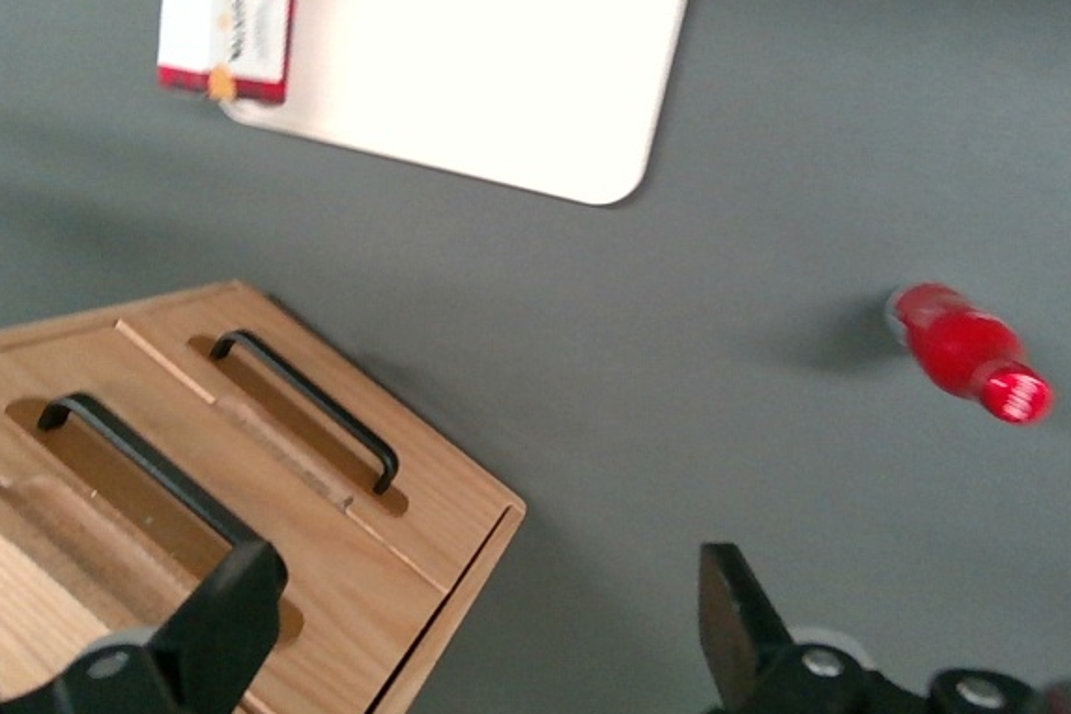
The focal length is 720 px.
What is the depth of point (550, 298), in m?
0.600
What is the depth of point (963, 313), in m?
0.443
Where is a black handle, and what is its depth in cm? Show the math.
Pixel: (86, 406)
Edge pixels: (50, 402), (240, 518)
Size in pixels = √((240 - 50)² + (518 - 402)²) = 223 px
True size ≈ 12.6 cm
Distance = focal length × true size / size in pixels = 720 × 12.6 / 223 = 40.7 cm
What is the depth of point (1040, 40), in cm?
47.5
